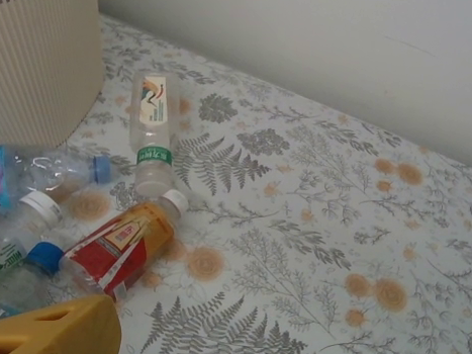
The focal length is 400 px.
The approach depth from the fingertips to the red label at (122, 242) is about 9.2 inches.
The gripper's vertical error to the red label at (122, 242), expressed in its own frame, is 6.0 inches down.
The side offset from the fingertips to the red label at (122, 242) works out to 6.4 inches to the left.
